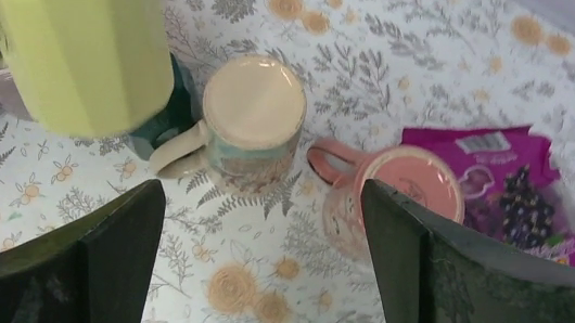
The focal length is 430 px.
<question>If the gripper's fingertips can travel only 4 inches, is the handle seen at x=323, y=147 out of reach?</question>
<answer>Yes</answer>
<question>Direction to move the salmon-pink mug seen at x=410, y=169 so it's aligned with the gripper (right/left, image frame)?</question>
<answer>Left</answer>
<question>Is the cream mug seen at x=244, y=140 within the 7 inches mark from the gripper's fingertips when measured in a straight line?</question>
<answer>Yes</answer>
